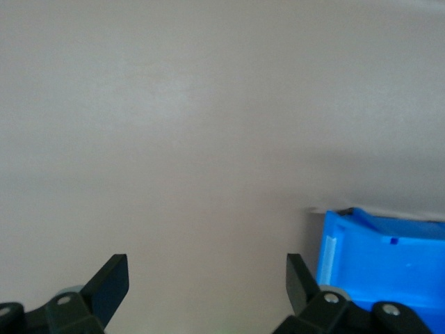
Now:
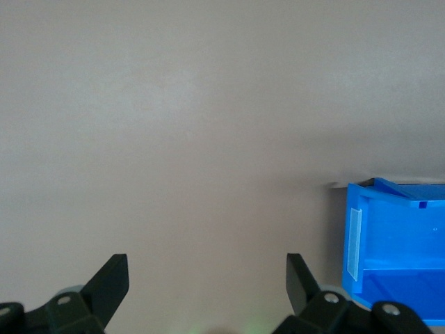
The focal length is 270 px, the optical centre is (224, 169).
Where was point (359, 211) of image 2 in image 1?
[334, 239]
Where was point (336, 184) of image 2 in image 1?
[315, 209]
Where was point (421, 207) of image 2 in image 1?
[392, 242]
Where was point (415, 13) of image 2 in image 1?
[405, 53]
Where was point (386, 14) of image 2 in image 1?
[378, 50]
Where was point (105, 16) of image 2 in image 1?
[105, 18]
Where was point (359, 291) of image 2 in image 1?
hidden
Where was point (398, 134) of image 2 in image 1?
[380, 167]
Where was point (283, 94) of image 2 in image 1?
[271, 115]
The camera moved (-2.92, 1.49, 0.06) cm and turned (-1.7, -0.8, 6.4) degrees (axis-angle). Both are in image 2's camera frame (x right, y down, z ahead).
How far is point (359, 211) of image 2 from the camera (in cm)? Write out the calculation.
In image 1: (334, 239)
Lens distortion: small
Corrected for the turn = (334, 239) rotated by (1.7, 0.8, -6.4) degrees = (344, 218)
Disparity in x = 344 - 359 = -15 px
Pixels from centre = 344 - 224 = 120 px
Depth = (focal length · move right - pixels from centre · move ahead) / disparity = (270 · (-2.92) - 120 · 0.06) / (-15) = (-788.4 - 7.2) / (-15) = -795.6 / (-15) = 53.0 cm
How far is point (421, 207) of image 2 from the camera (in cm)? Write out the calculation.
In image 1: (392, 242)
Lens distortion: small
Corrected for the turn = (392, 242) rotated by (1.7, 0.8, -6.4) degrees = (403, 215)
Disparity in x = 403 - 421 = -18 px
Pixels from centre = 403 - 224 = 179 px
Depth = (focal length · move right - pixels from centre · move ahead) / disparity = (270 · (-2.92) - 179 · 0.06) / (-18) = (-788.4 - 10.74) / (-18) = -799.14 / (-18) = 44.4 cm
